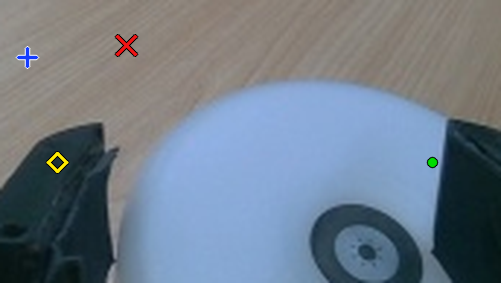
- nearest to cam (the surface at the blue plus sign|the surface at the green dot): The surface at the green dot
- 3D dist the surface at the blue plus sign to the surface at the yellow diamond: 8.6 in
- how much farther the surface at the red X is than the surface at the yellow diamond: 8.6 in
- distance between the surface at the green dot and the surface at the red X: 8.8 in
